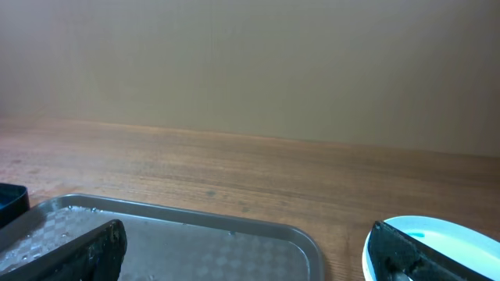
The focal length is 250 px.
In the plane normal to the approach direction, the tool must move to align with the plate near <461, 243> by 10.4 inches to the right and 6.9 inches down.
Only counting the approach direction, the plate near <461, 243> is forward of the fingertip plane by 6.3 inches.
